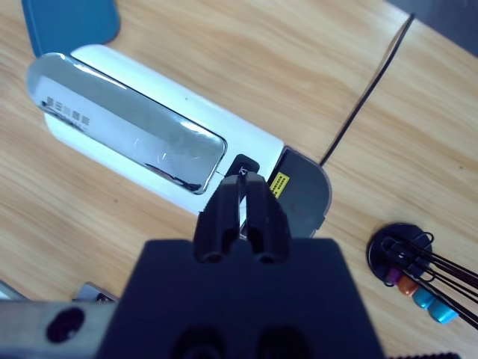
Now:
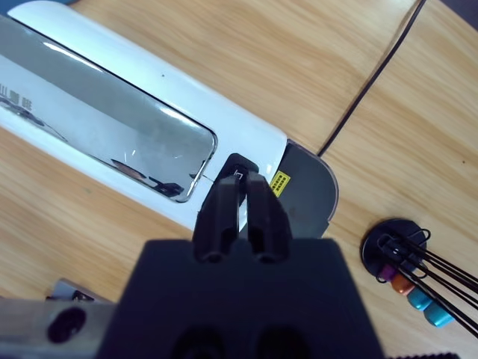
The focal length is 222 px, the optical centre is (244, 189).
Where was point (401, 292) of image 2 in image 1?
[407, 293]
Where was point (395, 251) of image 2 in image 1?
[401, 255]
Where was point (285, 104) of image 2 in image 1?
[288, 120]
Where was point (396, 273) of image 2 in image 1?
[402, 275]
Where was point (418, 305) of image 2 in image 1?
[423, 304]
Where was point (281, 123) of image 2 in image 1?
[284, 137]
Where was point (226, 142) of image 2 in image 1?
[234, 146]
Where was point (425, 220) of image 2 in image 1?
[427, 224]
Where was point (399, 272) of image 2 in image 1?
[404, 274]
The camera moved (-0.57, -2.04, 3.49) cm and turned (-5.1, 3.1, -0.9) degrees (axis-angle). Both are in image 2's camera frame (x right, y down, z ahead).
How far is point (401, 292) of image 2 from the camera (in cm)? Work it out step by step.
Same point in image 1: (407, 293)
Lens distortion: small
Without the rotation = (407, 293) rotated by (5.1, -3.1, 0.9) degrees = (382, 269)
Disparity in y = 269 - 292 = -23 px
Pixels from centre = 269 - 189 = 80 px
Depth = (focal length * move down - pixels from centre * move ahead) / disparity = (222 * (-2.04) - 80 * 3.49) / (-23) = (-452.88 - 279.2) / (-23) = -732.08 / (-23) = 31.8 cm
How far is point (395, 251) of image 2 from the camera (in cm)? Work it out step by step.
Same point in image 1: (401, 255)
Lens distortion: small
Without the rotation = (401, 255) rotated by (5.1, -3.1, 0.9) degrees = (380, 234)
Disparity in y = 234 - 251 = -17 px
Pixels from centre = 234 - 189 = 45 px
Depth = (focal length * move down - pixels from centre * move ahead) / disparity = (222 * (-2.04) - 45 * 3.49) / (-17) = (-452.88 - 157.05) / (-17) = -609.93 / (-17) = 35.9 cm
